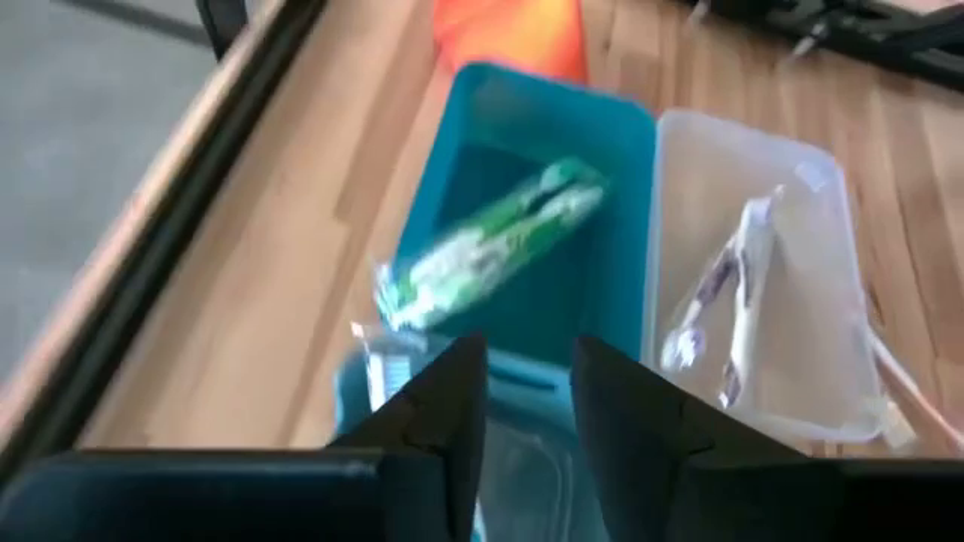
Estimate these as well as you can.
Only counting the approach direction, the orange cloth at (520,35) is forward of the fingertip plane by 27 cm.
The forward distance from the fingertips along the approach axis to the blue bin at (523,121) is 25 cm.
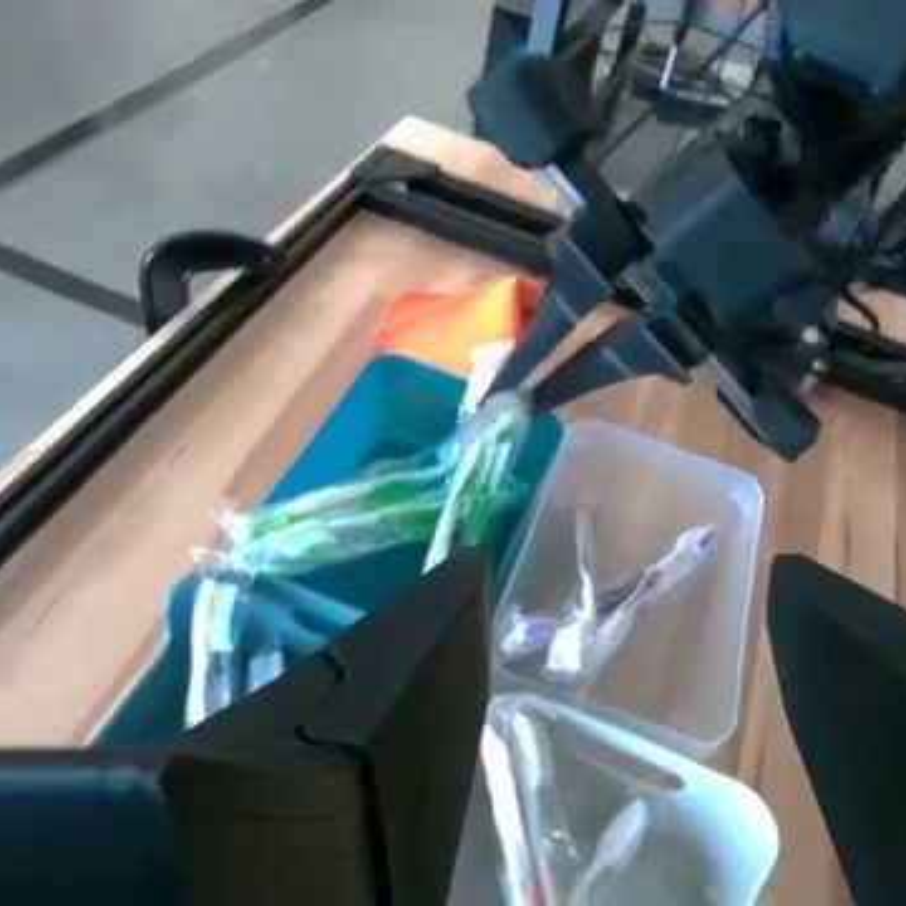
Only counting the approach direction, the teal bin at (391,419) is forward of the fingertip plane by 41 cm.
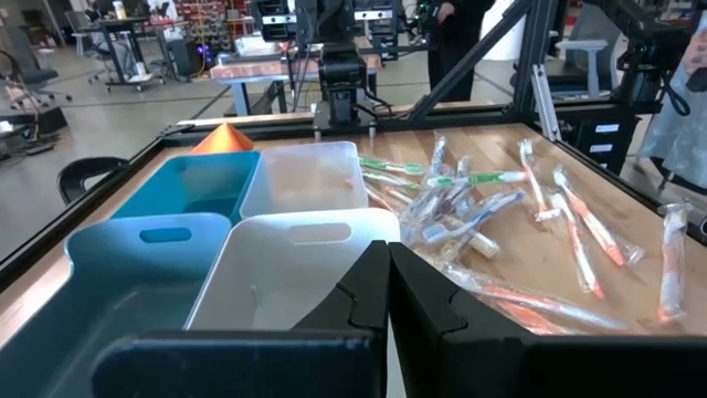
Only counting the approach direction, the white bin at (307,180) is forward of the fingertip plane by 41 cm.
